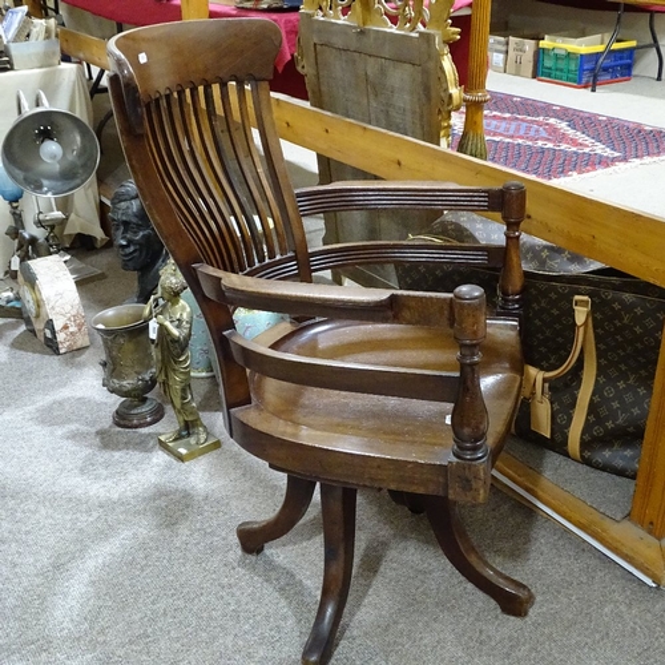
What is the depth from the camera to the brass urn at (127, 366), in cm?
206.6
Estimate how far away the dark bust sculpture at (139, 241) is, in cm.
237.1
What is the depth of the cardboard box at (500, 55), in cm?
455.5
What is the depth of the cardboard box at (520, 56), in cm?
436.7
